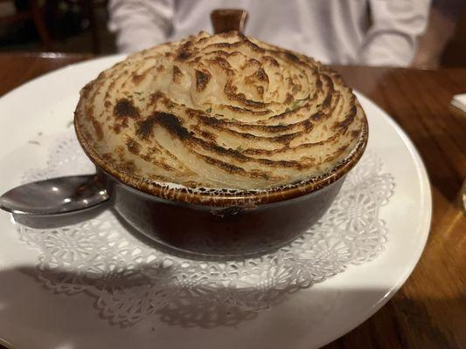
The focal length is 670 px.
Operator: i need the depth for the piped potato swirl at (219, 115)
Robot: 332 mm.
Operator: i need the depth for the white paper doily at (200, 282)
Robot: 330 mm.
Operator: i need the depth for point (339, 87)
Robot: 370 mm.
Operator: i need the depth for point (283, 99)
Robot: 347 mm.
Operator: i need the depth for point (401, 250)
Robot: 341 mm.
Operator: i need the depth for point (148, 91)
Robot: 350 mm.
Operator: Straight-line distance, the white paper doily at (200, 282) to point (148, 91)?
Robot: 103 mm.
